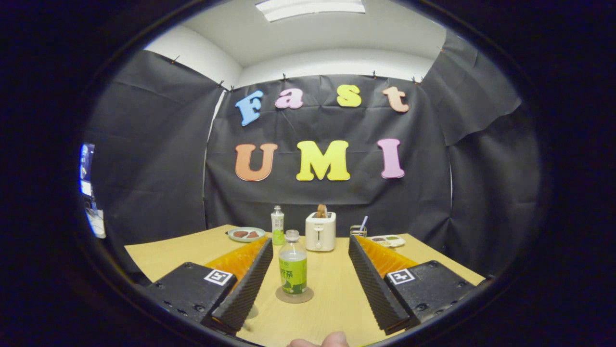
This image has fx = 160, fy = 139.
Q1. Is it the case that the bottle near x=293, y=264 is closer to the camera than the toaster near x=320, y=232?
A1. yep

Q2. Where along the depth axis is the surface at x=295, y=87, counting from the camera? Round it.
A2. 106 centimetres

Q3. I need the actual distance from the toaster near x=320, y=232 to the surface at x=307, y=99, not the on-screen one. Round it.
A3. 101 centimetres

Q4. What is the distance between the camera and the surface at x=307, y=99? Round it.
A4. 102 centimetres

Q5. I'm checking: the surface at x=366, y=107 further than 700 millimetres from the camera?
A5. yep

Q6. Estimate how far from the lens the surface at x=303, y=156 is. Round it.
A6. 96 centimetres

